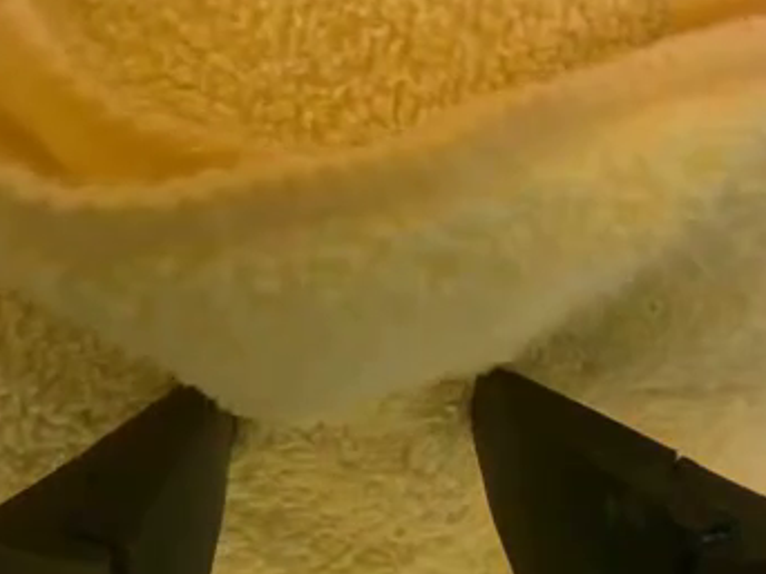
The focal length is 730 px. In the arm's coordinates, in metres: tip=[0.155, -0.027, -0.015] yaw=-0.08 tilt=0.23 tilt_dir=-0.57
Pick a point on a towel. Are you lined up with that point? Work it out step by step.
Towel: at (333, 345)
Going straight down, the gripper lands at: (351, 391)
Gap right in the picture ≈ -0.005 m
Gap up in the picture ≈ 0.016 m
Picture right, in the arm's axes = (cos(yaw), sin(yaw)) = (cos(-0.08), sin(-0.08)) = (0.997, -0.080)
Picture up, in the arm's axes = (-sin(yaw), cos(yaw)) = (0.080, 0.997)
Move = gap right × picture right + gap up × picture up = -0.005 × (0.997, -0.080) + 0.016 × (0.080, 0.997) = (-0.004, 0.016) m
New position = tip + move = (0.155, -0.027) + (-0.004, 0.016) = (0.151, -0.011) m
Distance to move = √((-0.004)² + 0.016²) = 0.016 m
Lined up (within 0.02 m)? 0.016 < 0.02, so yes
